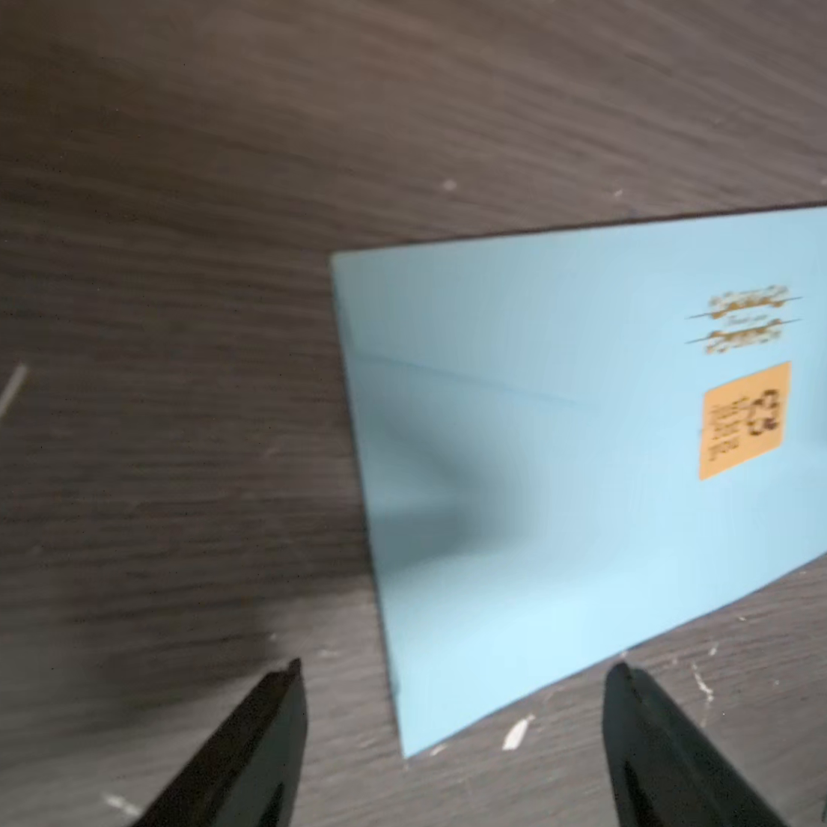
[INFO] shift to point the jaws at the light blue envelope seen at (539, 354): right 2.2 centimetres, then up 5.0 centimetres
[INFO] estimated depth of the light blue envelope: 11.2 centimetres
